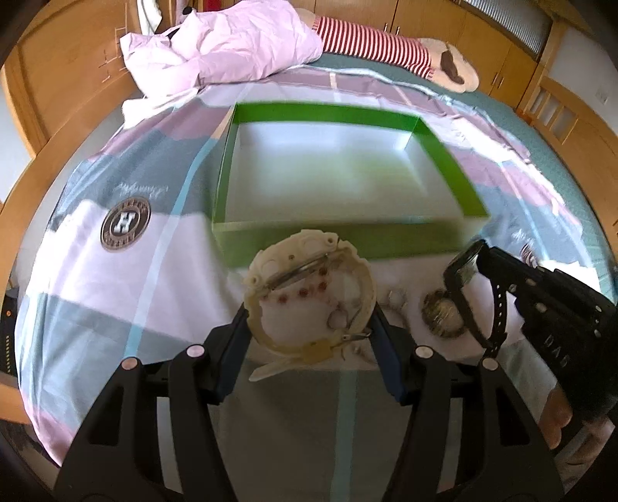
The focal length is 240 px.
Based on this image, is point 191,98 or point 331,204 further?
point 191,98

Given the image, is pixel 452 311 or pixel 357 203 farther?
pixel 357 203

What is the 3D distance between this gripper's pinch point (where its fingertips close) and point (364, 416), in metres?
0.123

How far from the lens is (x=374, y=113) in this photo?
0.961 feet

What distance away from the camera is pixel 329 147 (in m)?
0.330

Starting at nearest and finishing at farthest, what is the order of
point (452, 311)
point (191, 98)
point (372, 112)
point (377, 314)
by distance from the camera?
point (377, 314) < point (452, 311) < point (372, 112) < point (191, 98)

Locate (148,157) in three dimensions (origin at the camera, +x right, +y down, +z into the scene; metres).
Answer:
(-0.241, -0.133, 0.280)

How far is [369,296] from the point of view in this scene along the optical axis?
108mm

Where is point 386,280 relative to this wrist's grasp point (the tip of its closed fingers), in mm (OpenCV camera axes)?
(78, 0, 98)

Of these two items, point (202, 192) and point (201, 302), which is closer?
point (201, 302)

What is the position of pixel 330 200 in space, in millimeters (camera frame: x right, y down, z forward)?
(26, -53, 275)

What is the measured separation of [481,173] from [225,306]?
0.490 meters

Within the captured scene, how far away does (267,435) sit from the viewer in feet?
0.472

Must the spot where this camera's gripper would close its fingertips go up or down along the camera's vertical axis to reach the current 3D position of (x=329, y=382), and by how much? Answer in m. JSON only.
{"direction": "down", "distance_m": 0.079}

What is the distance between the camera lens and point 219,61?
366mm

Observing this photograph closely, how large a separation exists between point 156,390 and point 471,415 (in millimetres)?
108

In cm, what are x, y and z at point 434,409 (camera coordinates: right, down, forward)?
(3.5, 4.5, 4.7)

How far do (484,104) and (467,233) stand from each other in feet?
3.387

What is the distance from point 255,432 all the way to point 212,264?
0.519 feet

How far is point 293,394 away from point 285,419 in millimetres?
23

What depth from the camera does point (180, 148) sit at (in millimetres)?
301

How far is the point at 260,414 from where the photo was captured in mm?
153

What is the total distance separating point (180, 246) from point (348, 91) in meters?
0.499

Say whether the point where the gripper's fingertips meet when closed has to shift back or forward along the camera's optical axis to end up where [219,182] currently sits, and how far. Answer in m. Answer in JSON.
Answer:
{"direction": "forward", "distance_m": 0.047}

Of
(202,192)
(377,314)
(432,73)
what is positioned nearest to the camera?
(377,314)

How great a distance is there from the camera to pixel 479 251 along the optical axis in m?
0.133

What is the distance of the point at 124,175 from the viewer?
9.90 inches
